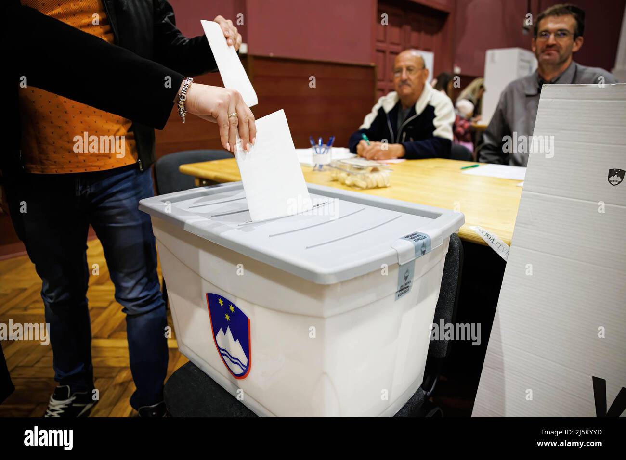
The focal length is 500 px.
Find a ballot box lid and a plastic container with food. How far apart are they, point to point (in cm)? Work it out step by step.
Ballot box lid: at (312, 232), depth ≈ 95.0 cm
Plastic container with food: at (360, 172), depth ≈ 160.7 cm
Difference in the image plane ≈ 24.6 cm
Depth difference = 160.7 - 95.0 = 65.7 cm
Total distance = sqrt(difference in the image plane^2 + depth difference^2) = sqrt(24.6^2 + 65.7^2) = 70.2 cm
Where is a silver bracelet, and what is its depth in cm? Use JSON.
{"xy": [183, 97], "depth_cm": 98.9}
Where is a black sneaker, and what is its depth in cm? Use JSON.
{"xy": [69, 403], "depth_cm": 155.5}
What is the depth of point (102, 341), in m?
2.11
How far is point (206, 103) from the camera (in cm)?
97.1
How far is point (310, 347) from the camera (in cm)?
82.5
